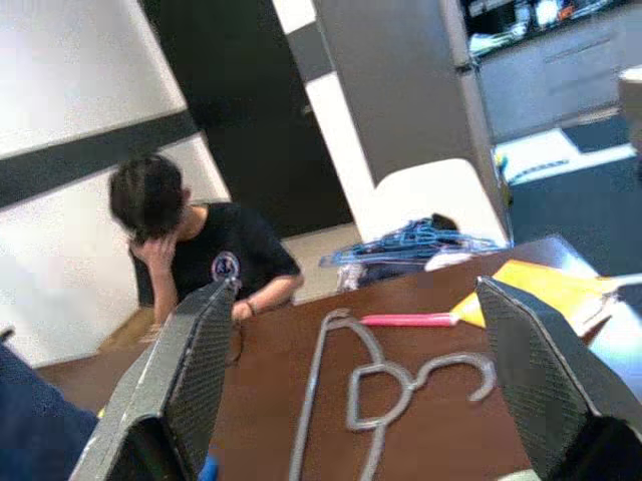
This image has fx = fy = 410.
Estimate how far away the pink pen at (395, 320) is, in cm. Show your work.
Actual size ≈ 13.5 cm
Endpoints: (360, 320), (458, 320)
Size in the image = 458 - 360 = 98 px
Depth = focal length · actual size / size in the image = 410 · 13.5 / 98 = 56.5 cm
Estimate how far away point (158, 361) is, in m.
0.08
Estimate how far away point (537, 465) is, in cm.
8.1
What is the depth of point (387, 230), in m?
0.99
